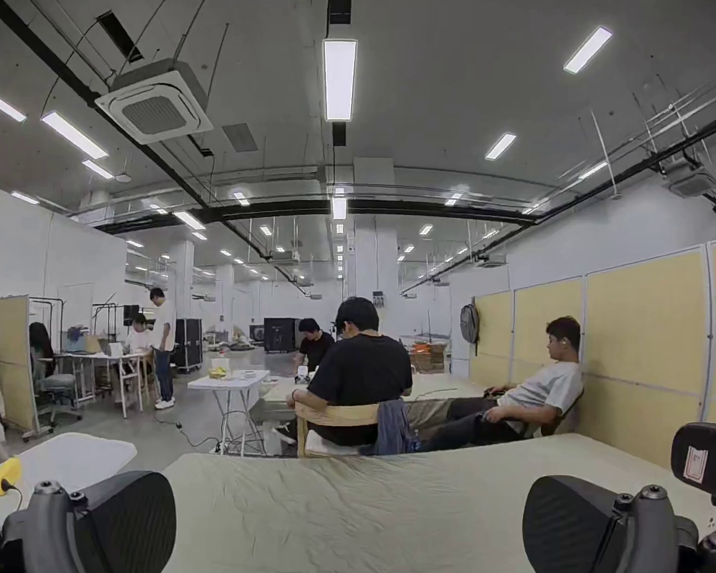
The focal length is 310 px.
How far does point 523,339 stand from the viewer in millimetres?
2482

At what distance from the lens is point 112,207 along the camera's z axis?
6551 mm

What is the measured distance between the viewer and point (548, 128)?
17.753ft

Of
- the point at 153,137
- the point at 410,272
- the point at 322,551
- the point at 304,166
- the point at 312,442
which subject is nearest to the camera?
the point at 322,551

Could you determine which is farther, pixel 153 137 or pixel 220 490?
pixel 153 137

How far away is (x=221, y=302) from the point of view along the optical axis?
8459mm

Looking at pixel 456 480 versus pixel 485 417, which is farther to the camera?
pixel 485 417

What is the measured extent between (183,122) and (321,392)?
3241 mm

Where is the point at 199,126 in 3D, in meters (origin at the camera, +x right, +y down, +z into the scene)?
(-1.756, -1.856, 2.936)

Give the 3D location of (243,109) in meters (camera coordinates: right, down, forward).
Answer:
(-2.208, -3.556, 5.239)

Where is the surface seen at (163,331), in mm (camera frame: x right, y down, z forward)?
(-2591, 536, 3553)

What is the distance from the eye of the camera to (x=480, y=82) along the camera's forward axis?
178.10 inches

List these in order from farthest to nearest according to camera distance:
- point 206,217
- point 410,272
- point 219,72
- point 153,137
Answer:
point 410,272 → point 206,217 → point 219,72 → point 153,137

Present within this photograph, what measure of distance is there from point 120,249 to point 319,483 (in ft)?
23.715

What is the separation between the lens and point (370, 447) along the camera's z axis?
4.507ft

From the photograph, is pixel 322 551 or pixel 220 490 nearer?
pixel 322 551

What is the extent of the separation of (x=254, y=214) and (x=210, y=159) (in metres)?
2.106

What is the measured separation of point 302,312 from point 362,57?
6.606m

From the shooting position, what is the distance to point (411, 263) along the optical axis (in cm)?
938.0

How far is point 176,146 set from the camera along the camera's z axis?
5.989 meters

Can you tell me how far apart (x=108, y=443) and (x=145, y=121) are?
3313mm

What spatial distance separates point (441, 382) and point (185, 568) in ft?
8.968

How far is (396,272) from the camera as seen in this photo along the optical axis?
24.156 feet
